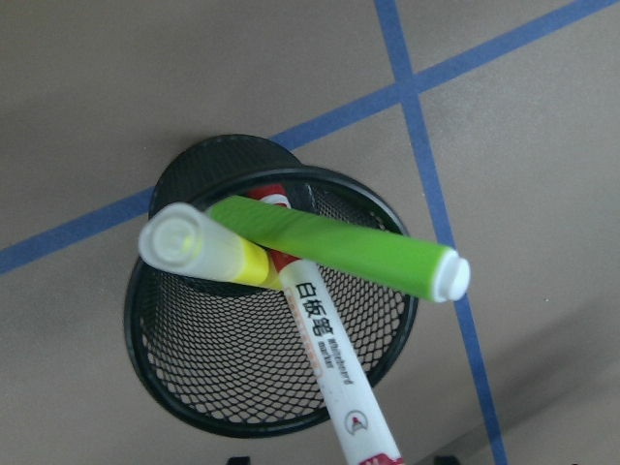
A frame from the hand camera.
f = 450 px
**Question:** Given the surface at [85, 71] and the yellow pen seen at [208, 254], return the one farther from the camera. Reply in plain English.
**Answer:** It's the surface at [85, 71].

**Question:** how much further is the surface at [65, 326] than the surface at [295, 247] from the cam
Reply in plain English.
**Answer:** Looks like 7.8 centimeters.

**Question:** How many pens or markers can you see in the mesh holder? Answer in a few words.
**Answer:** Three of them

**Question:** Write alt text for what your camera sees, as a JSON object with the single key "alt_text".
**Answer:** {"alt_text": "A black mesh holder with green, yellow and white markers in it, on a grey-brown surface crossed by blue lines."}

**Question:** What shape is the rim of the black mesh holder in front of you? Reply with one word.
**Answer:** Round

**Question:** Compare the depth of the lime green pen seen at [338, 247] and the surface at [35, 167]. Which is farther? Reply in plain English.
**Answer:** Looks like the surface at [35, 167].

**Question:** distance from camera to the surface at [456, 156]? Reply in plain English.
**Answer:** About 25.4 centimeters.

